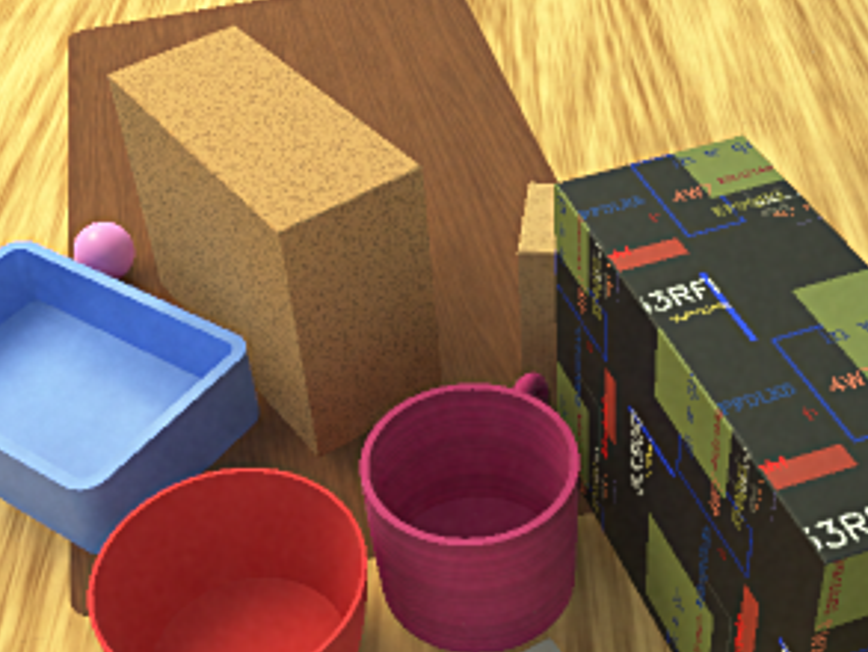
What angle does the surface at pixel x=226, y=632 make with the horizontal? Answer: 0°
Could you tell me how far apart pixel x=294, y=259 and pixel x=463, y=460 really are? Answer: 0.126 meters
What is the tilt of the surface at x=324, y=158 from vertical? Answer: 90°
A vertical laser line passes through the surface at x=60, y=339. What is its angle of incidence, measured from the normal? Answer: 0°
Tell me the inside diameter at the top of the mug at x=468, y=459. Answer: 0.086 meters
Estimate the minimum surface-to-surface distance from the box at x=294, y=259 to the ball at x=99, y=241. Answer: 0.017 meters
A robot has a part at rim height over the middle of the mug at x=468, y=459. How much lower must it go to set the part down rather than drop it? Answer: 0.071 meters
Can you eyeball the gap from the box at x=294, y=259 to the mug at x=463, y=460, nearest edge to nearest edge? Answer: 0.061 meters
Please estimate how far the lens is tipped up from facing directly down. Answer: 49°
